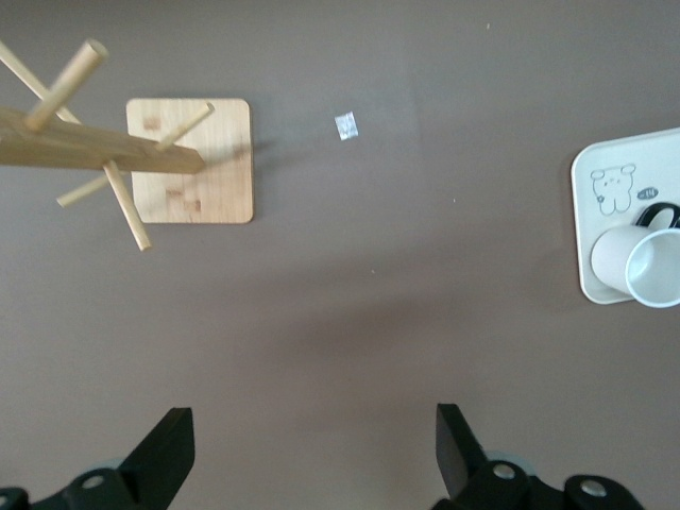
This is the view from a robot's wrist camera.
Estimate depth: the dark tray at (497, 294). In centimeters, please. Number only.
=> no dark tray in view
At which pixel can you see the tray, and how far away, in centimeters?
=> (596, 219), 55.5 centimetres
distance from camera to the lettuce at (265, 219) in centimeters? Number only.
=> not in the image
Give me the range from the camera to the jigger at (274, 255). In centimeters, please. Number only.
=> not in frame
